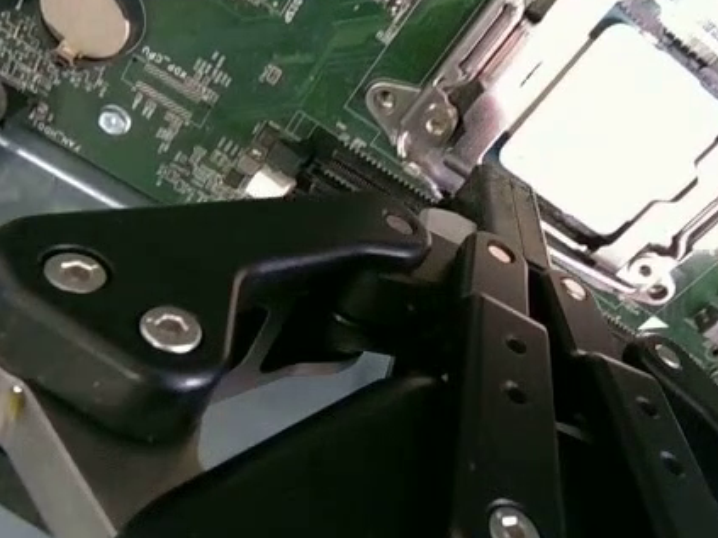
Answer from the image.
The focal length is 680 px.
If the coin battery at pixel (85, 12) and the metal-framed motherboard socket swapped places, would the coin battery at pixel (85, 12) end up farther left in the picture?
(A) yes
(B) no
B
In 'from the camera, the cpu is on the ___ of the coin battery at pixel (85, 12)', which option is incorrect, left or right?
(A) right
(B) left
B
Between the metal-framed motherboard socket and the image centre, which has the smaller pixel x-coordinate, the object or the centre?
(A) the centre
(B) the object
A
